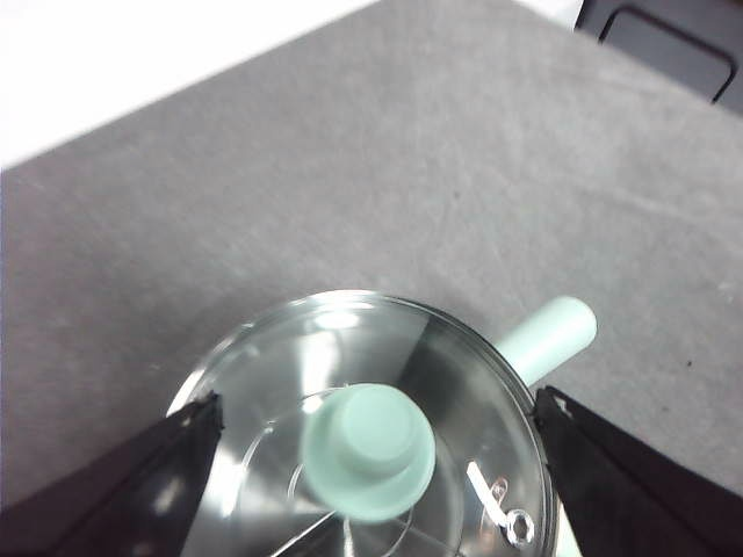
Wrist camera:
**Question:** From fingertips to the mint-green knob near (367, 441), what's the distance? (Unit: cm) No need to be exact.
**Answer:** 6 cm

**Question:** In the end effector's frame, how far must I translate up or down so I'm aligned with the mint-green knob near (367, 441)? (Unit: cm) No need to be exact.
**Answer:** down 4 cm

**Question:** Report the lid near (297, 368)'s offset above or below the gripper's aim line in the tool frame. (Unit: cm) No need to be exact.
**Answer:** down 5 cm

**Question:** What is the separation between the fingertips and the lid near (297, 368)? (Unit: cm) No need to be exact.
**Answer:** 13 cm

